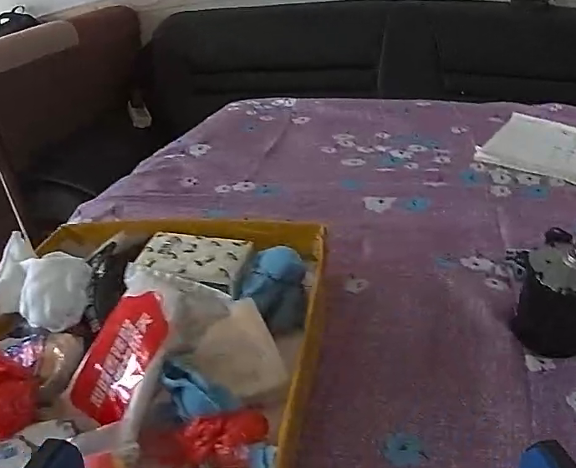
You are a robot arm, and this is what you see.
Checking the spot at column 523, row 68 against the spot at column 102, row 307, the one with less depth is the spot at column 102, row 307.
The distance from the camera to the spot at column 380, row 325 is 0.33 m.
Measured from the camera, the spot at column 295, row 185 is 0.54 m away.
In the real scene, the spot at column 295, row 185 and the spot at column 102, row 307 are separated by 0.28 m, point to point.
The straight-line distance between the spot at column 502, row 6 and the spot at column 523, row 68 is 0.24 m.
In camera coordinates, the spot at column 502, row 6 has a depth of 1.46 m.
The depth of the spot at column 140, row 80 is 1.79 m.
